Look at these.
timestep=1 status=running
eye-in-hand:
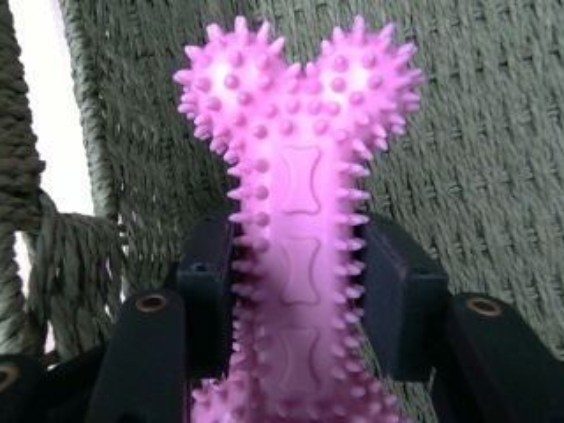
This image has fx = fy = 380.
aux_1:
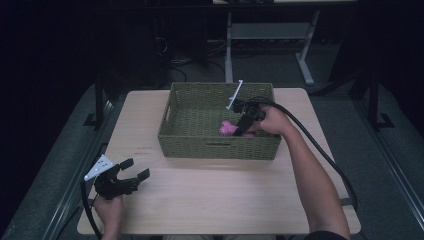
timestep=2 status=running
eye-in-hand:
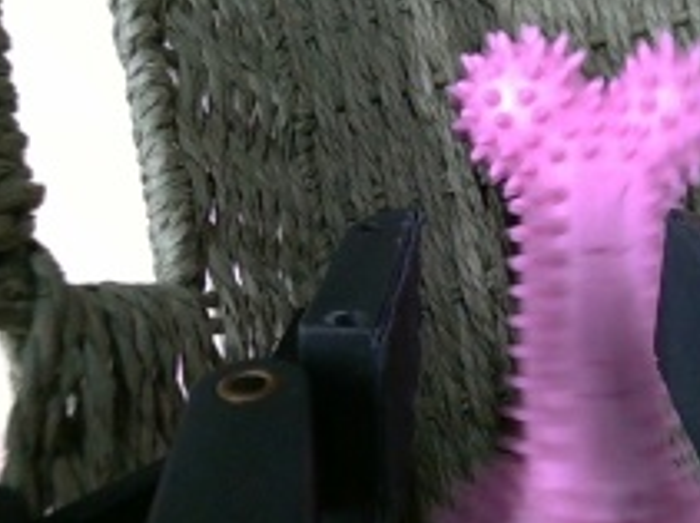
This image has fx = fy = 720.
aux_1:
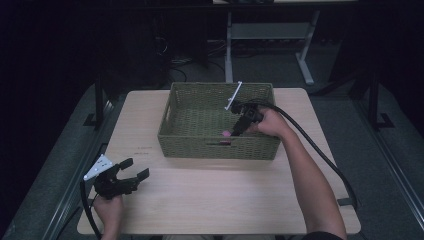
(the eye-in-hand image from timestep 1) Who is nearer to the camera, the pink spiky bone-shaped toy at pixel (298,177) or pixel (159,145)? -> the pink spiky bone-shaped toy at pixel (298,177)
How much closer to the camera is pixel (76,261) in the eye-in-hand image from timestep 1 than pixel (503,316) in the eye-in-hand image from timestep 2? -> 3.3 inches
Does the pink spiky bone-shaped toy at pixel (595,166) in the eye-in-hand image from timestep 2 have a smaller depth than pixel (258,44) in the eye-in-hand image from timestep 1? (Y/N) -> N
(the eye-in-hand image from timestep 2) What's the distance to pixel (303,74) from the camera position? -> 7.2 inches
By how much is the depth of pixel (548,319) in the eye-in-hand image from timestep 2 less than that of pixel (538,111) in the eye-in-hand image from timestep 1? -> 1.6 inches
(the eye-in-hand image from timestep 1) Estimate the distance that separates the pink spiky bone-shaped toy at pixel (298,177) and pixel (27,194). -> 2.2 inches
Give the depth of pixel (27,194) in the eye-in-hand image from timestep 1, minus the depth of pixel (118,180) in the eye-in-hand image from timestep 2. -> -5.0 inches
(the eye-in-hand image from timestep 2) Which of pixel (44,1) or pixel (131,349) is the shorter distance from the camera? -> pixel (131,349)
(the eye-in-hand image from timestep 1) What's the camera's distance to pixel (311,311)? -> 3.0 inches
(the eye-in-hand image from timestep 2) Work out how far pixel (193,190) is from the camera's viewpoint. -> 4.7 inches
